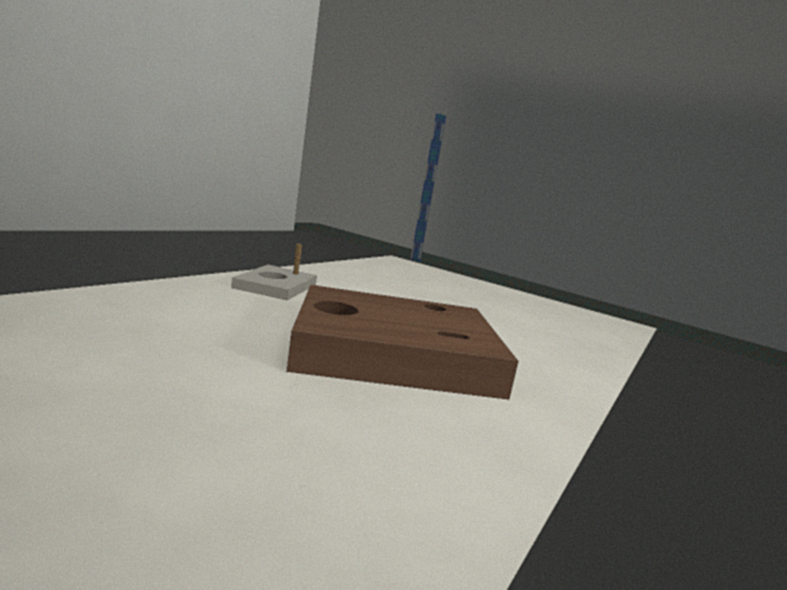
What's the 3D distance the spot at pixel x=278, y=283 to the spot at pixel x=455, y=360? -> 220 millimeters
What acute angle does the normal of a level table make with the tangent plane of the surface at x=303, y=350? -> 0°
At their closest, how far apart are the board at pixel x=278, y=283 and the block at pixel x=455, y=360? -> 43 millimeters
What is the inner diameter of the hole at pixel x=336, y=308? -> 33 millimeters
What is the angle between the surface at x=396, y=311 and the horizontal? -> 0°
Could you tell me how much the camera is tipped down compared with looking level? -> 14°
